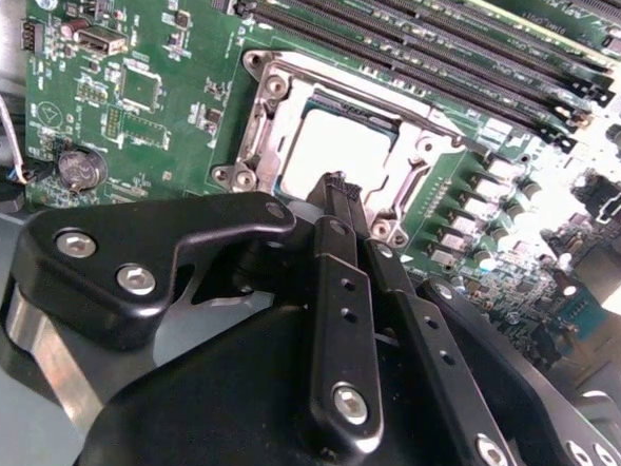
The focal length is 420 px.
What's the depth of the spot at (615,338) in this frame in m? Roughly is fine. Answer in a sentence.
The spot at (615,338) appears at a camera distance of 0.21m.
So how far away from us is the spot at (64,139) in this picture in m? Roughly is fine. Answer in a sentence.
The distance between the lens and the spot at (64,139) is 0.20m.
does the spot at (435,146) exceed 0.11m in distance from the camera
yep
